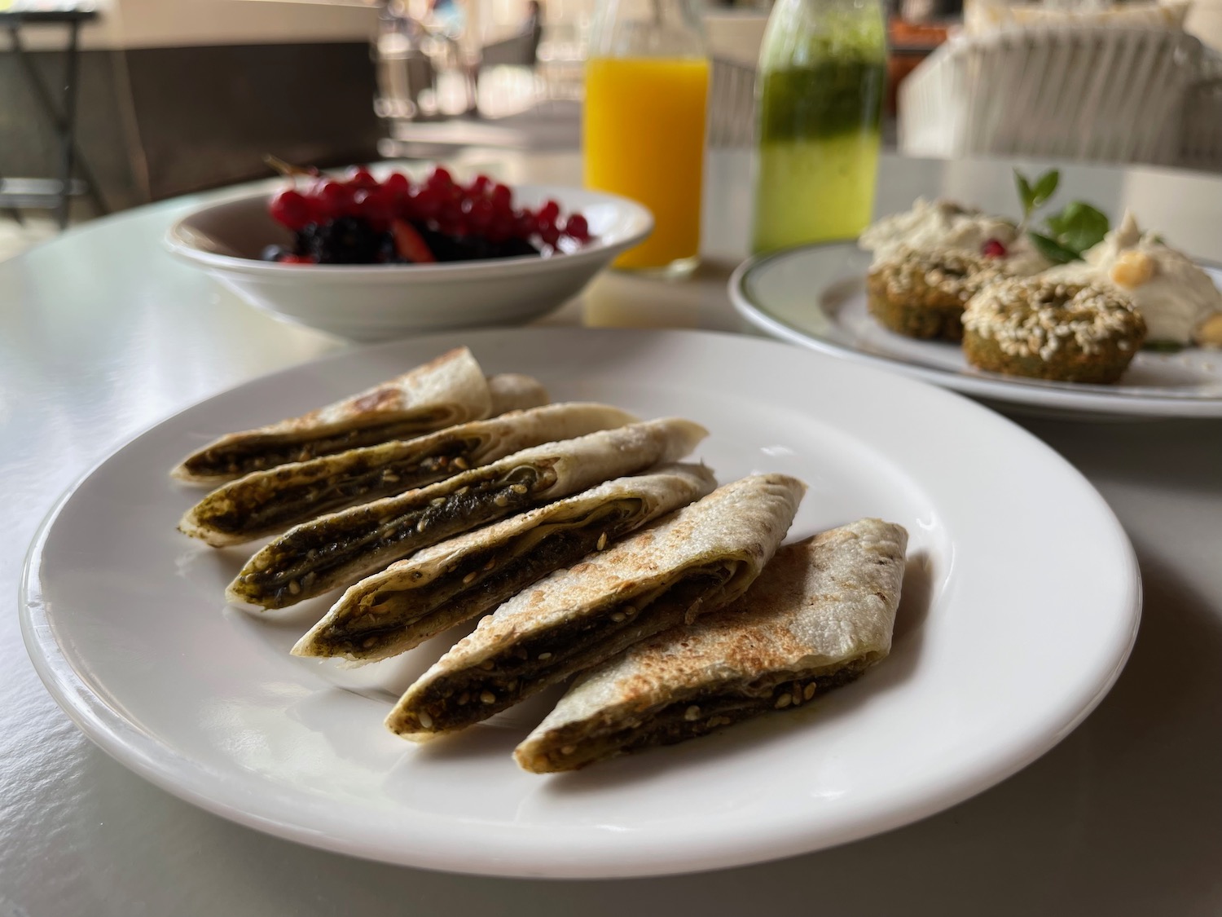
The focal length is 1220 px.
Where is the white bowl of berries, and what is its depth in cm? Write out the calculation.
Location: (408, 249)
Opposite edges: (173, 252), (647, 234)
Apparent span = sqrt((647 - 173)^2 + (252 - 234)^2) = 474 px
Physical span ≈ 17.9 cm
Distance = focal length * physical span / apparent span = 1220 * 17.9 / 474 = 46.1 cm
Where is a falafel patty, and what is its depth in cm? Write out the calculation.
Location: (1051, 330)
Opposite edges: (963, 325), (1144, 337)
Apparent span = sqrt((1144 - 963)^2 + (337 - 325)^2) = 181 px
Physical span ≈ 6.1 cm
Distance = focal length * physical span / apparent span = 1220 * 6.1 / 181 = 41.1 cm
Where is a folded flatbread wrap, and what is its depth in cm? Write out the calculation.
Location: (450, 510)
Opposite edges: (226, 594), (699, 425)
Apparent span = sqrt((699 - 226)^2 + (594 - 425)^2) = 502 px
Physical span ≈ 12.8 cm
Distance = focal length * physical span / apparent span = 1220 * 12.8 / 502 = 31.1 cm
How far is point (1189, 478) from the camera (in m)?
0.359
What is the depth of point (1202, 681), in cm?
28.2
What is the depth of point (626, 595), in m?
0.271
